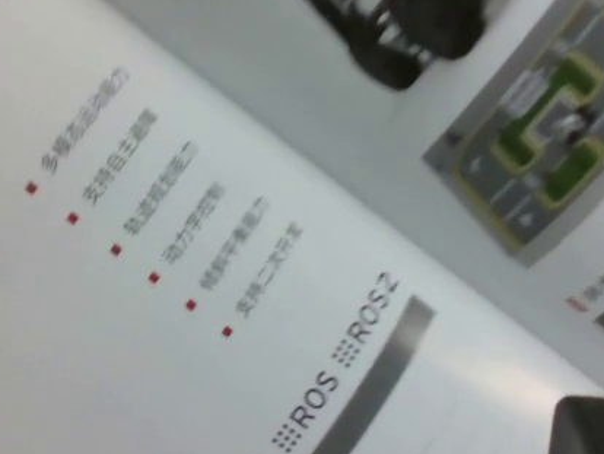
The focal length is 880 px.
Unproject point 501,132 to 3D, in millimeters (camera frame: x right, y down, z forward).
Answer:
(51, -25, 231)

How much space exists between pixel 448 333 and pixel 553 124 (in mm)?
61

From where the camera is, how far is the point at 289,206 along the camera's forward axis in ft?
0.753

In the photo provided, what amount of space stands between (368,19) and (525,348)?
9.9 centimetres

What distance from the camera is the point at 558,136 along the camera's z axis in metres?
0.230

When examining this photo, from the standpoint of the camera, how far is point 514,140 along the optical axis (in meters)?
0.231

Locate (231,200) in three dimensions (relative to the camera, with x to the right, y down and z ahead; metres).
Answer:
(-0.018, -0.007, 0.226)

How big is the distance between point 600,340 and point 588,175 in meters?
0.049

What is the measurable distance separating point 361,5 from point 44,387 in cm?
12.4

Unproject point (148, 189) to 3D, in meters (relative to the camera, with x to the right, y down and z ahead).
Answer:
(-0.039, -0.010, 0.221)

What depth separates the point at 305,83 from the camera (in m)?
0.232

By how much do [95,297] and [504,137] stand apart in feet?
0.368

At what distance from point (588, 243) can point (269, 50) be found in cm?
9.9

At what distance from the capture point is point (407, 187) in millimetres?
239

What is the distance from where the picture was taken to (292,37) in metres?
0.227

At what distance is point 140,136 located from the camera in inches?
8.72

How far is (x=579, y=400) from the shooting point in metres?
0.109

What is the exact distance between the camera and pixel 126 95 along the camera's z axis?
222 mm
